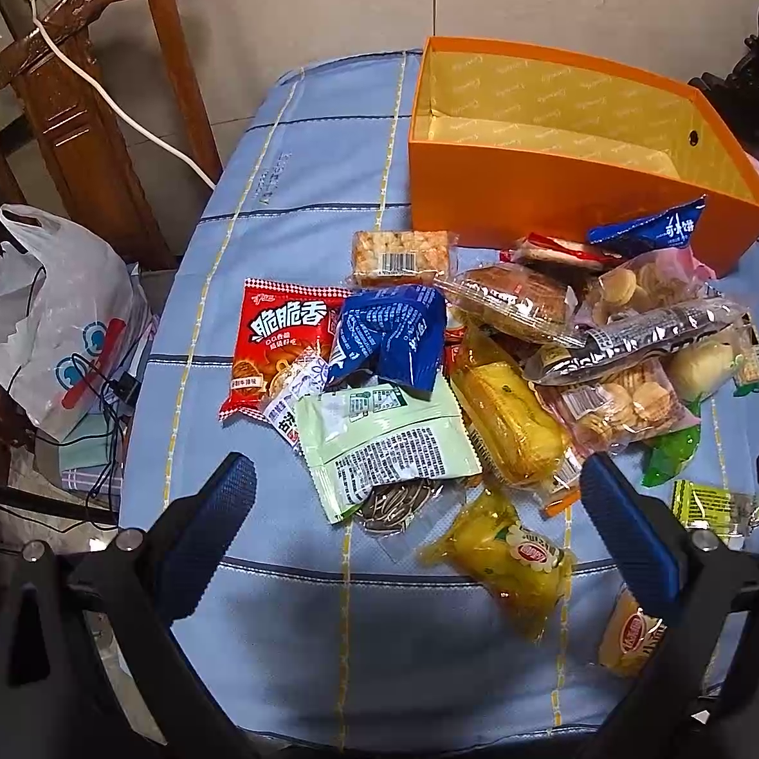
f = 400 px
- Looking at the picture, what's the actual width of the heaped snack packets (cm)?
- Around 4.1 centimetres
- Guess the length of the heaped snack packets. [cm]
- Around 10.0 centimetres
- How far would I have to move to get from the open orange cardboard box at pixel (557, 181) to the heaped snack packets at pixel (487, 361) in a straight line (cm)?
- Around 14.2 centimetres
